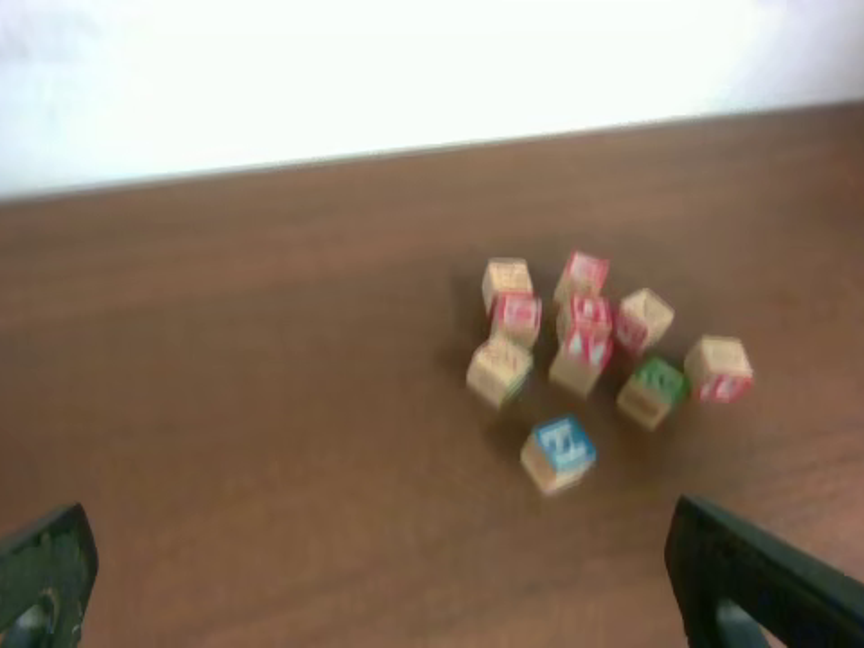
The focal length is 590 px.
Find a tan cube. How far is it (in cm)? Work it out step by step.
Pixel: (717, 362)
Edge pixels: (719, 337), (719, 402)
Size in the image = 402 − 337 = 65 px
Physical size ≈ 4.8 cm
Distance from the camera = focal length × physical size / size in the image = 590 × 4.8 / 65 = 43.6 cm
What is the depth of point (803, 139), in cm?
69.3
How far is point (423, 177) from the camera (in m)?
0.57
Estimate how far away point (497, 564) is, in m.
0.34
